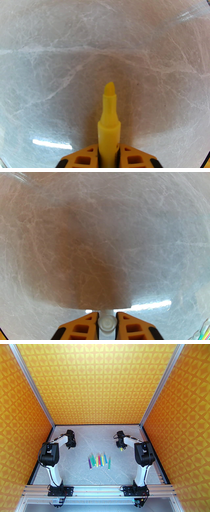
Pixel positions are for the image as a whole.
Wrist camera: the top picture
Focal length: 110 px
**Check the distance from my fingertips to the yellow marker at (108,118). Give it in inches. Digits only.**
1.5

